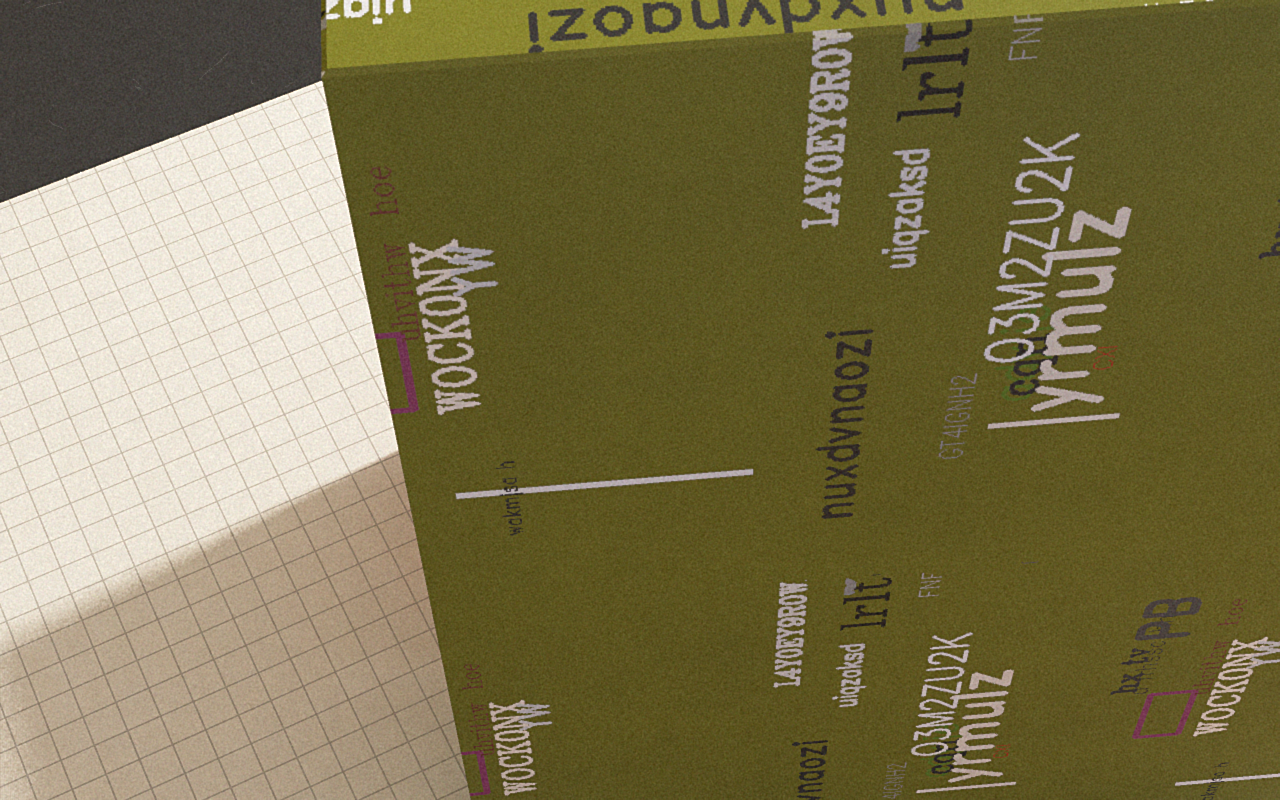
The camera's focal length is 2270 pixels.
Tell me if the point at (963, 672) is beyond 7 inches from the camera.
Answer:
yes
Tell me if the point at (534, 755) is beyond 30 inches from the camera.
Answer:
no
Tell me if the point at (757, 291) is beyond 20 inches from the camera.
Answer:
no
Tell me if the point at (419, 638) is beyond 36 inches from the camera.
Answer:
no
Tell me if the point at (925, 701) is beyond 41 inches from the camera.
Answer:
no
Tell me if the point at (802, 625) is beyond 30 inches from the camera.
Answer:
no
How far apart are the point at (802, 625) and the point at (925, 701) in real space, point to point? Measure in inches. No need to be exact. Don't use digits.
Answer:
two inches
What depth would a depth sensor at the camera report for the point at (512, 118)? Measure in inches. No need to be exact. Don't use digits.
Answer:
twelve inches
